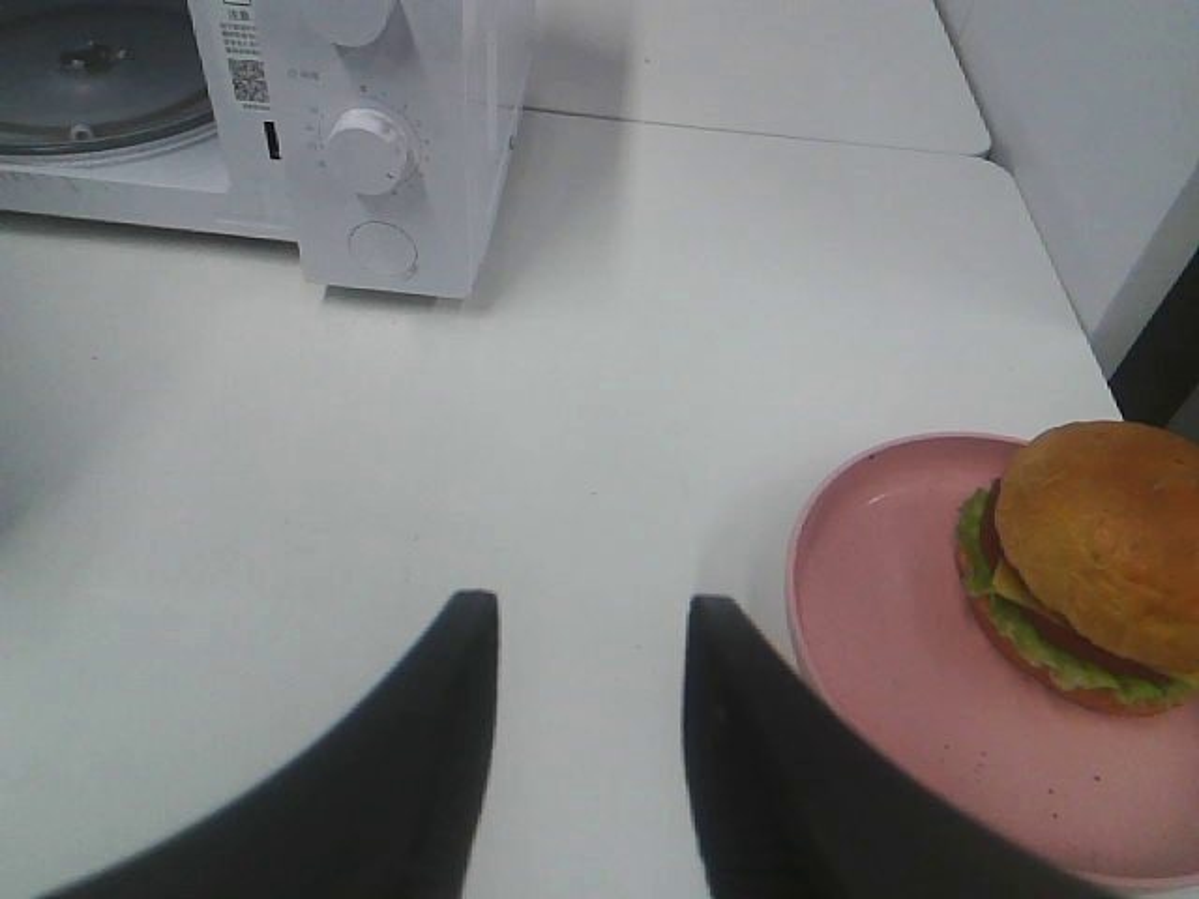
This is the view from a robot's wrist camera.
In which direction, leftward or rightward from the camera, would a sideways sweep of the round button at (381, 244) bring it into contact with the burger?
Rightward.
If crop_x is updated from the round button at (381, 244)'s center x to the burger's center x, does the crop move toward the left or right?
Right.
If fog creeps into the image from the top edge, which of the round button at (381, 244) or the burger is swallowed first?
The round button.
